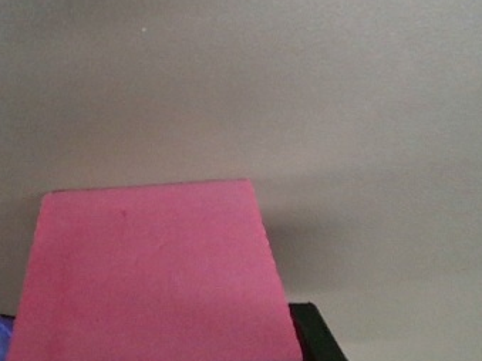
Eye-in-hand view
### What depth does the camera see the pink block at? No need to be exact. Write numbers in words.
one hundred fourteen millimetres

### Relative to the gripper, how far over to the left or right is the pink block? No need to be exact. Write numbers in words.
nine millimetres right

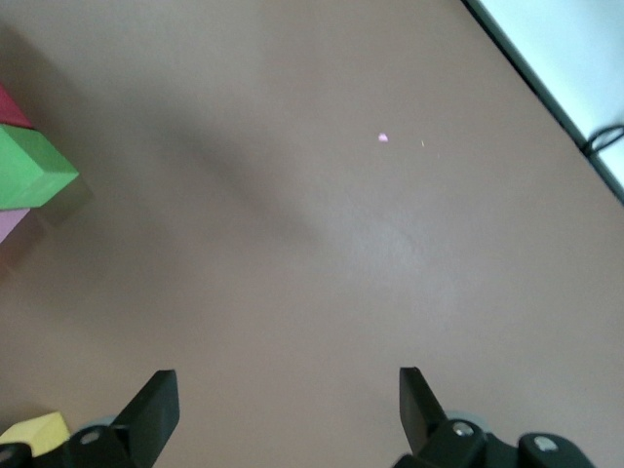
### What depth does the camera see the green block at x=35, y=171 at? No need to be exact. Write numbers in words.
three hundred fifty-nine millimetres

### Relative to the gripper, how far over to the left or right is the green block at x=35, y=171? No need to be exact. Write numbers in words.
two hundred fifty-five millimetres left

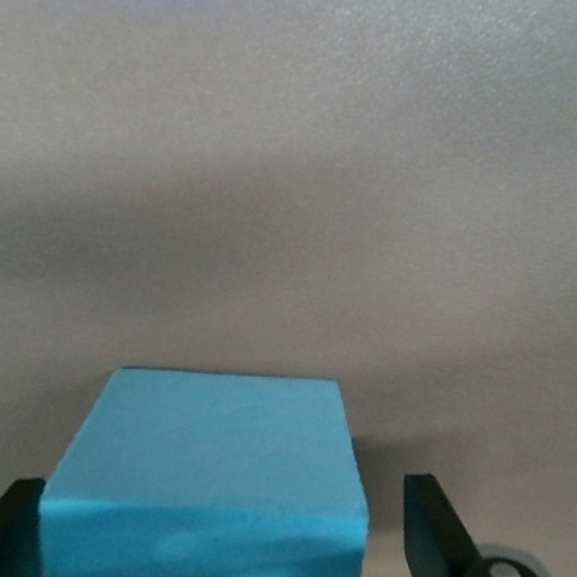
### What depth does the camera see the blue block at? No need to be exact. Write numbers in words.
one hundred eleven millimetres

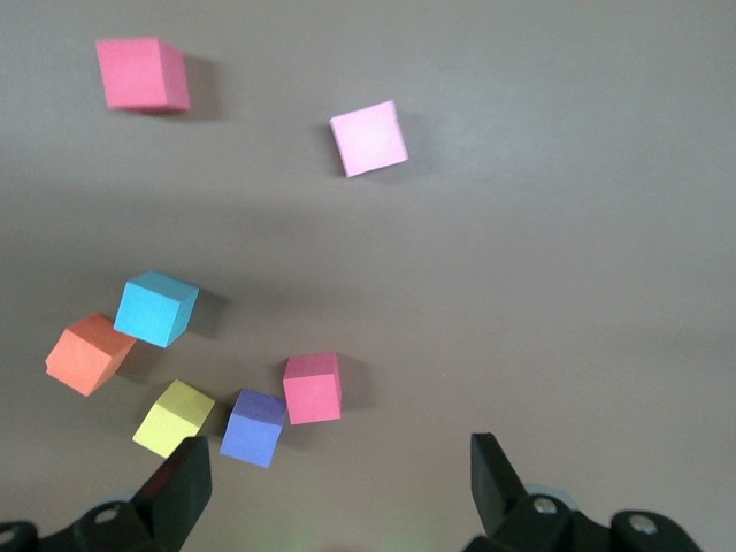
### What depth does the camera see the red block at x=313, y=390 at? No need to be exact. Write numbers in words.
five hundred nine millimetres

